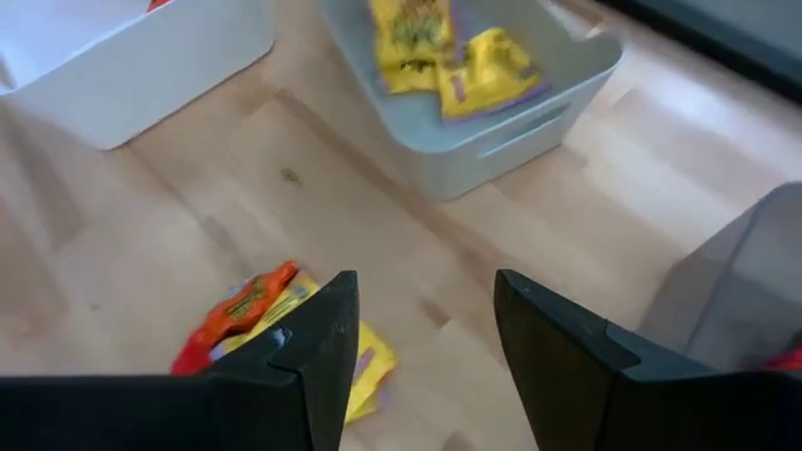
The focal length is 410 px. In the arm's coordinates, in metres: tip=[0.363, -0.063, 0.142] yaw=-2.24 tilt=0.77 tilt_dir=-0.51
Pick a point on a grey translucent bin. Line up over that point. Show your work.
Grey translucent bin: pixel (455, 155)
Going straight down, the gripper lands at: (454, 350)
Error right in the picture ≈ 0.007 m
Error up in the picture ≈ 0.090 m
Picture right, in the arm's axes = (cos(yaw), sin(yaw)) = (cos(-2.24), sin(-2.24)) = (-0.620, -0.784)
Picture up, in the arm's axes = (-sin(yaw), cos(yaw)) = (0.784, -0.620)
Move = error right × picture right + error up × picture up = 0.007 × (-0.620, -0.784) + 0.090 × (0.784, -0.620) = (0.066, -0.061) m
New position = tip + move = (0.363, -0.063) + (0.066, -0.061) = (0.429, -0.124) m
Distance to move = √(0.066² + (-0.061)²) = 0.090 m
Already lined up (within 0.02 m)? 0.090 ≥ 0.02, so no
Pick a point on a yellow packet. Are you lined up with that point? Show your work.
Yellow packet: pixel (494, 79)
Going straight down, the gripper lands at: (454, 350)
Error right in the picture ≈ 0.037 m
Error up in the picture ≈ 0.180 m
Picture right, in the arm's axes = (cos(yaw), sin(yaw)) = (cos(-2.24), sin(-2.24)) = (-0.620, -0.784)
Picture up, in the arm's axes = (-sin(yaw), cos(yaw)) = (0.784, -0.620)
Move = error right × picture right + error up × picture up = 0.037 × (-0.620, -0.784) + 0.180 × (0.784, -0.620) = (0.118, -0.141) m
New position = tip + move = (0.363, -0.063) + (0.118, -0.141) = (0.481, -0.204) m
Distance to move = √(0.118² + (-0.141)²) = 0.184 m
Lined up (within 0.02 m)? 0.184 ≥ 0.02, so no
